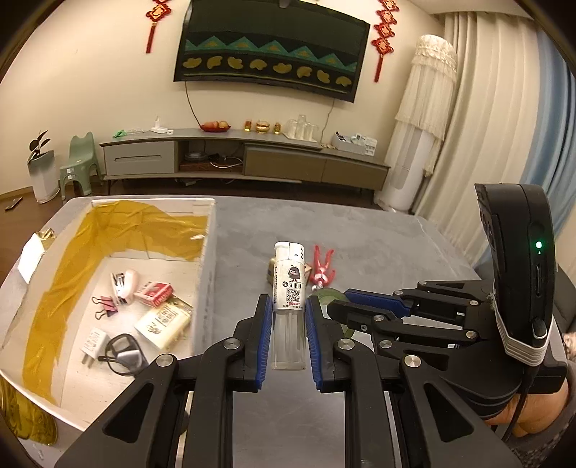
What's the distance to the surface at 282,403 from the camera position, in m?
=> 0.2
Guess how far the surface at 167,98 is from the lens. (in m)
=> 1.3
How far does the surface at 382,199 lie from the point of view of this shot, in m?
=> 1.9
The surface at 366,99 is further than the surface at 188,134 by how much, in m?
=> 0.3
